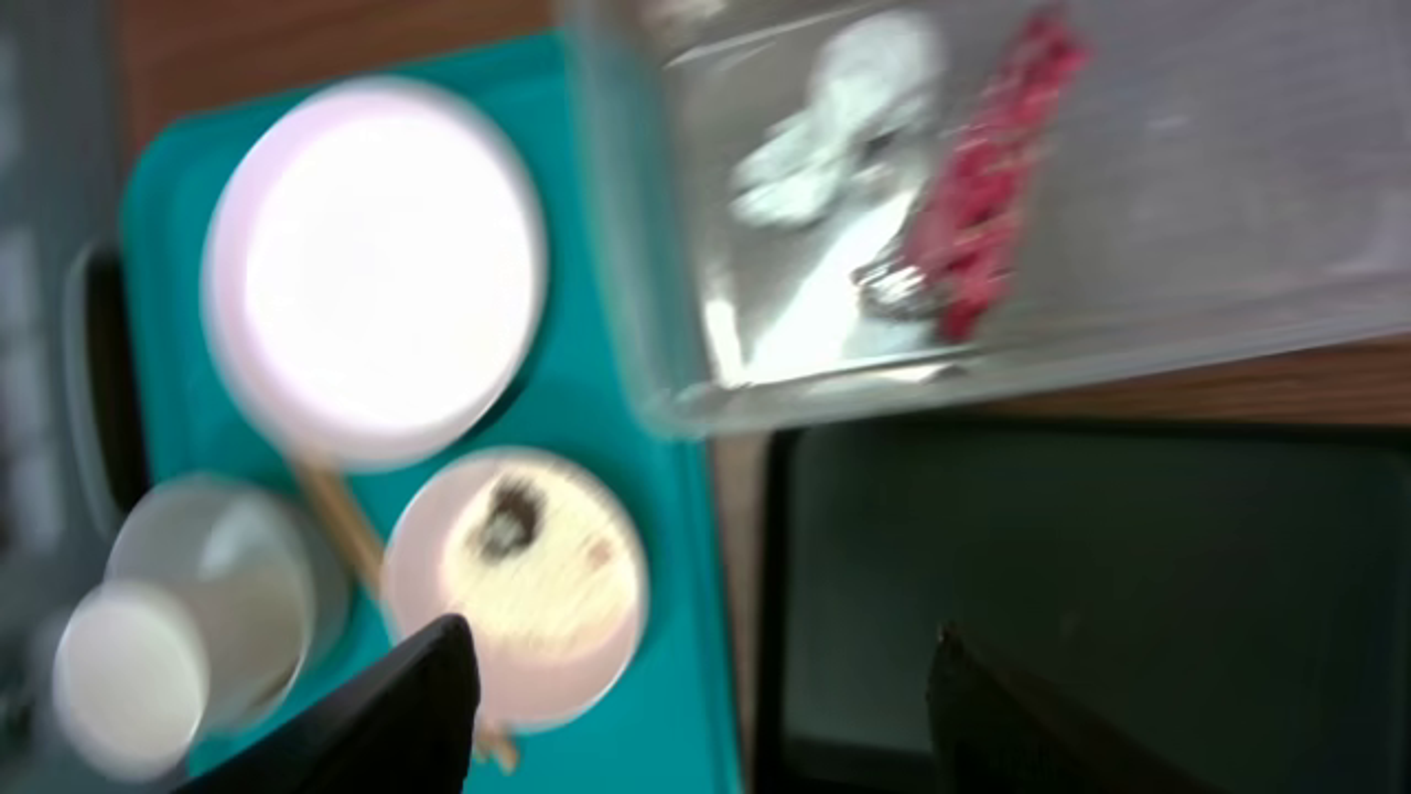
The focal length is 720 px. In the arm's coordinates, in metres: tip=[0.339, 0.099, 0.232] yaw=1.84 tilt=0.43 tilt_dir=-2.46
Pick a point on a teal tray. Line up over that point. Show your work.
Teal tray: pixel (653, 746)
Where the gripper would land: (795, 452)
Gap right in the picture ≈ -0.068 m
Gap up in the picture ≈ -0.148 m
Picture right, in the arm's axes = (cos(yaw), sin(yaw)) = (cos(1.84), sin(1.84)) = (-0.266, 0.964)
Picture up, in the arm's axes = (-sin(yaw), cos(yaw)) = (-0.964, -0.266)
Move = gap right * picture right + gap up * picture up = -0.068 * (-0.266, 0.964) + (-0.148) * (-0.964, -0.266) = (0.161, -0.026) m
Goal = tip + move = (0.339, 0.099) + (0.161, -0.026) = (0.500, 0.073) m
Distance to move = sqrt(0.161^2 + (-0.026)^2) = 0.163 m
Lined up already (within 0.02 m)? 0.163 >= 0.02, so no
